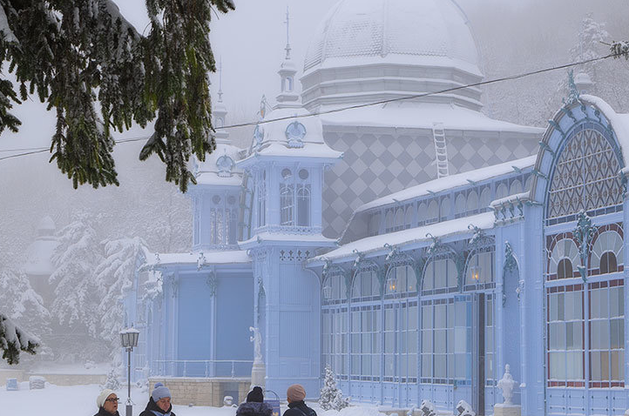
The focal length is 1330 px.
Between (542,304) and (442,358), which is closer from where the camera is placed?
(542,304)

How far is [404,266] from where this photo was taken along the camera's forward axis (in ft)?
97.3

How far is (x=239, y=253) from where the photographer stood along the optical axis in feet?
123

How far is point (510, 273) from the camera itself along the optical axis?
78.3 feet

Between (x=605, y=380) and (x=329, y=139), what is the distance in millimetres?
18368

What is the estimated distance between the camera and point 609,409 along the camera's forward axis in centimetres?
1996

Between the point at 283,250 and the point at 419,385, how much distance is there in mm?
7590

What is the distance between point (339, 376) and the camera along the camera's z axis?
3317cm

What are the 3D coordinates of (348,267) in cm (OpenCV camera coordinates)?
(84, 146, 3228)

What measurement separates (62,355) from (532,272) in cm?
5851

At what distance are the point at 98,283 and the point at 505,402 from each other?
54080 mm

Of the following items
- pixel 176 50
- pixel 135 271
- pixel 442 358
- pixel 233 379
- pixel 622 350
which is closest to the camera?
pixel 176 50

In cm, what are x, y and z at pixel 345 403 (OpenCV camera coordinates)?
(72, 454, 3066)

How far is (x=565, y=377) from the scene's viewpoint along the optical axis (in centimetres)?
2140

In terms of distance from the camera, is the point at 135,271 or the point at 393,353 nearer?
the point at 393,353

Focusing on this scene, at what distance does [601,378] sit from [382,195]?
17332mm

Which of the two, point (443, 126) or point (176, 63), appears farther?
point (443, 126)

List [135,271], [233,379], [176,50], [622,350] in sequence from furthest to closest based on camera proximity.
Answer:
[135,271], [233,379], [622,350], [176,50]

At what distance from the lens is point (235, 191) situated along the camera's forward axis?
131 feet

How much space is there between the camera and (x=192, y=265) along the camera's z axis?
37838 millimetres

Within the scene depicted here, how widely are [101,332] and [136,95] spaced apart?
71506 mm

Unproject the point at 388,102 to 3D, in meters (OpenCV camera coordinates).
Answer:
(2.15, -3.09, 38.75)

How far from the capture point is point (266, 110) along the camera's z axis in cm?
3694
